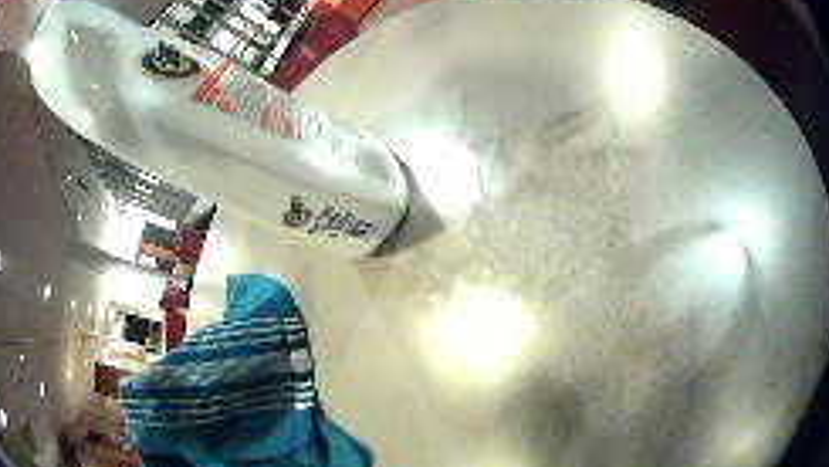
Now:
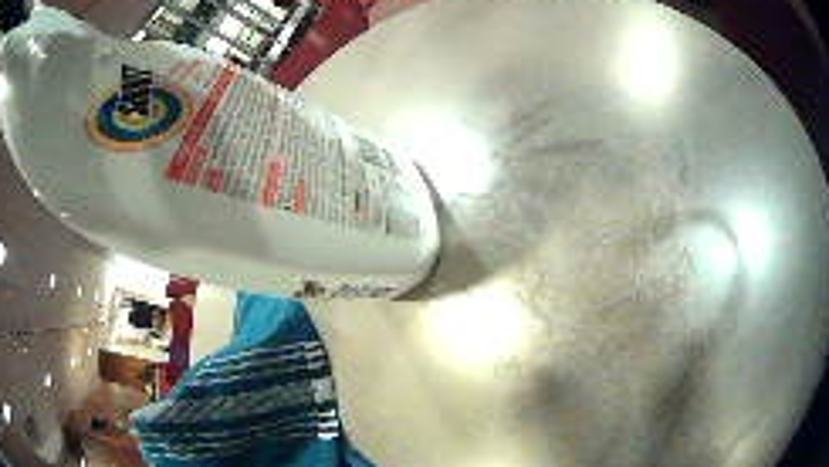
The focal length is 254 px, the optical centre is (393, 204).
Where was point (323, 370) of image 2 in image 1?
[301, 342]
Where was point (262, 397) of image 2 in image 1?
[242, 365]
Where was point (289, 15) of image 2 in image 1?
[282, 29]
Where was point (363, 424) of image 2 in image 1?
[337, 389]
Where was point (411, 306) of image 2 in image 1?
[378, 267]
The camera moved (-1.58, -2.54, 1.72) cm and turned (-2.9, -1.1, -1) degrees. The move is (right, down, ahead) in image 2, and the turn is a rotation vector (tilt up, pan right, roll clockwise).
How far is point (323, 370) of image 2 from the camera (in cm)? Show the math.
Same point in image 1: (301, 342)
Lens distortion: too large to triangulate
Depth ≈ 15.0 cm
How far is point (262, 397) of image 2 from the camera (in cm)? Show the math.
Same point in image 1: (242, 365)
Lens distortion: too large to triangulate
Depth ≈ 12.2 cm
